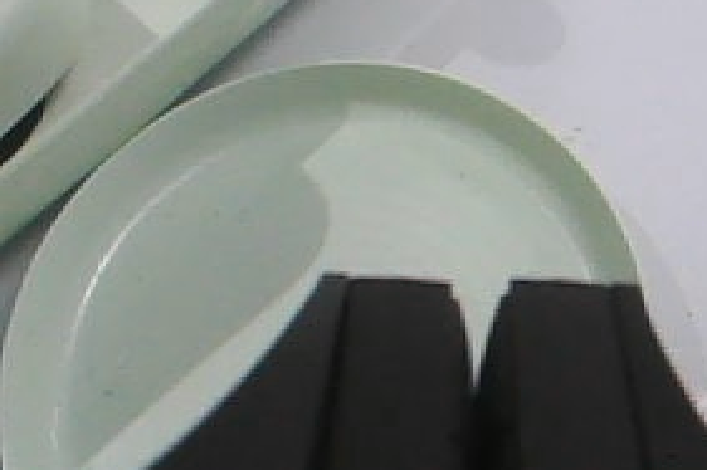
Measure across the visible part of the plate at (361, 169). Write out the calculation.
True span ≈ 17.1 cm
Edges: (2, 366), (549, 135)
Span in the image = √((549 − 2)² + (366 − 135)²) = 594 px
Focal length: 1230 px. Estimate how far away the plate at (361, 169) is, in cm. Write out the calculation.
Distance = focal length × true span ÷ span in the image = 1230 × 17.1 ÷ 594 = 35.4 cm
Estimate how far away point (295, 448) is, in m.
0.08
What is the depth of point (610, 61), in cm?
41.5
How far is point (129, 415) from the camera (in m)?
0.35
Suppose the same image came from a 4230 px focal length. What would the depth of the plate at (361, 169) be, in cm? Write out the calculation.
Distance = focal length × true span ÷ span in the image = 4230 × 17.1 ÷ 594 = 121.8 cm
